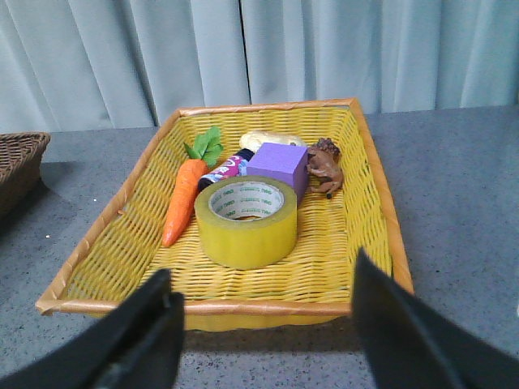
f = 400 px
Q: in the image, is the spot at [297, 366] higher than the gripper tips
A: No.
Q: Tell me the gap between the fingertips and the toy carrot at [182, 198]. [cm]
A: The toy carrot at [182, 198] sits 38.8 centimetres from the gripper's fingertips.
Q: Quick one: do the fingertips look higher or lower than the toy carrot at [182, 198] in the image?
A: The fingertips are lower in the image.
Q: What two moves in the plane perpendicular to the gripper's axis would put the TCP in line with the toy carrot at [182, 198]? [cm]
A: In the gripper's own frame, pointing the fingers straight at the toy carrot at [182, 198] calls for a shift of 9.7 centimetres left and 11.8 centimetres down.
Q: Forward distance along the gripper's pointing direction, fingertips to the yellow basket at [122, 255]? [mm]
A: The approach-axis offset between the TCP and the yellow basket at [122, 255] is 254 millimetres.
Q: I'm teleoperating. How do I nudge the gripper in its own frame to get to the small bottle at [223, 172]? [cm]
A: In gripper coordinates, the offset from the fingertips to the small bottle at [223, 172] is 4.8 centimetres left, 9.0 centimetres down and 37.8 centimetres forward.
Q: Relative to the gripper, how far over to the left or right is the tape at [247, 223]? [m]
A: Taken left-right from the claw, the tape at [247, 223] is located 0.014 metres left.
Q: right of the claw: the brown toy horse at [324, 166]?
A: yes
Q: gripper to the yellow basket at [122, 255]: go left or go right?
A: In the photo, the yellow basket at [122, 255] is found to the left of the gripper.
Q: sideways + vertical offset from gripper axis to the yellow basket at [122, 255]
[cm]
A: The sideways and vertical offset from the gripper's axis to the yellow basket at [122, 255] is 14.0 centimetres left and 13.7 centimetres down.
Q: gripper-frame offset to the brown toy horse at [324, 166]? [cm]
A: Using the gripper's own axes, the move from the fingertips to the brown toy horse at [324, 166] is 8.2 centimetres right, 8.8 centimetres down and 39.5 centimetres forward.
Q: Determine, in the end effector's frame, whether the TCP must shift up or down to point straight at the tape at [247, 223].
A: In the gripper's frame, pointing straight at the tape at [247, 223] requires the gripper to move down.
